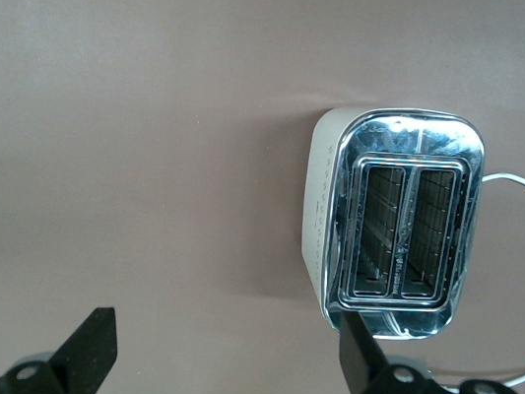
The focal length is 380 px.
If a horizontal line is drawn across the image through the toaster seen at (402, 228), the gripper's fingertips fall below it.
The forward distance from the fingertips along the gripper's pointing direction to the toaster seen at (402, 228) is 22.9 centimeters.
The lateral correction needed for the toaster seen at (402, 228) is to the right.
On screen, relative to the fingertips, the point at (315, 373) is lower.
